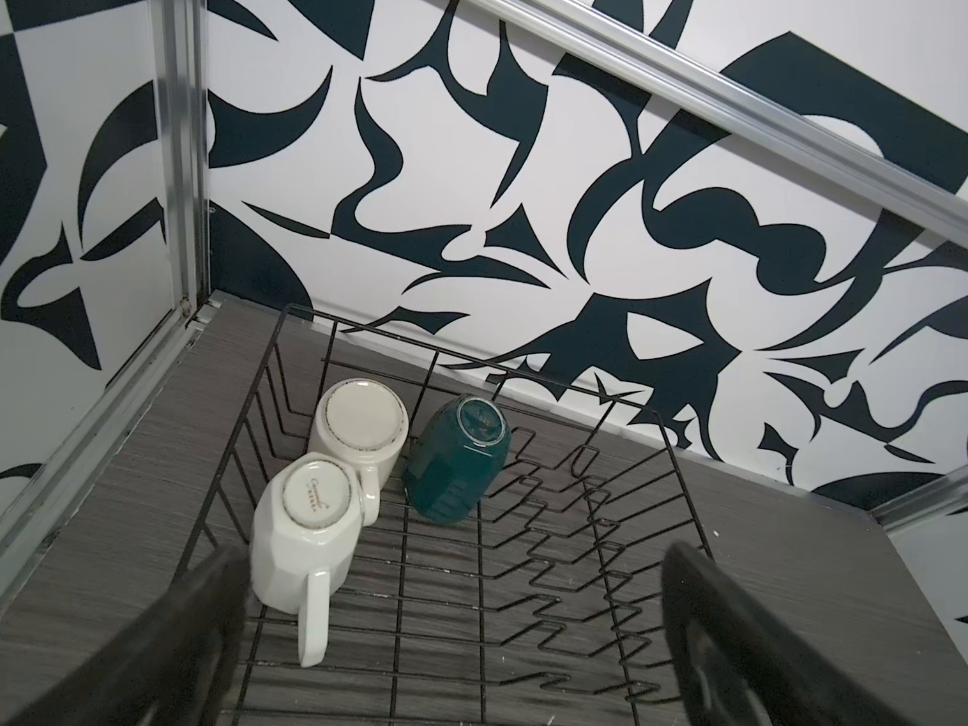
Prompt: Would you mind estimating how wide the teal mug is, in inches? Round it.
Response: 3 in

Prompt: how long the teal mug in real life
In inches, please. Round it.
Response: 5 in

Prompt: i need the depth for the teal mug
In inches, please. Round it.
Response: 14 in

